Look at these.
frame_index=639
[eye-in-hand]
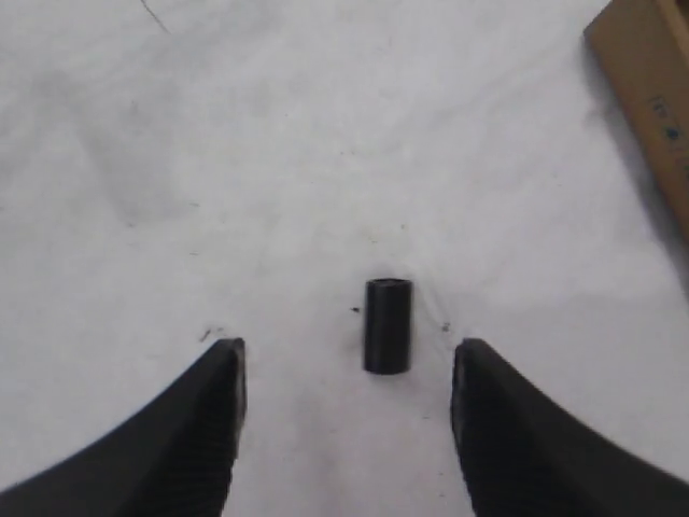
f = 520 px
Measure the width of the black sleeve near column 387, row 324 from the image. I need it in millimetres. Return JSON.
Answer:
{"answer_mm": 19}
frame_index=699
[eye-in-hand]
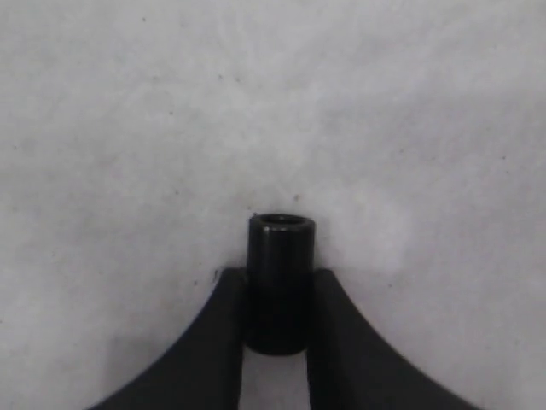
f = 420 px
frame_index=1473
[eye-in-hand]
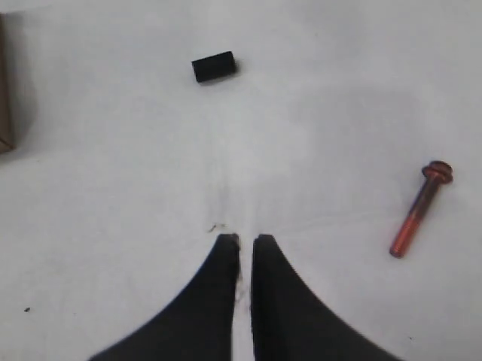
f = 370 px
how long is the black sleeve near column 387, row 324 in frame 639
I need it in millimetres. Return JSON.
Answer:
{"answer_mm": 36}
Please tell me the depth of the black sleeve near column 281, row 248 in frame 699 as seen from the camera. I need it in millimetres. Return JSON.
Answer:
{"answer_mm": 106}
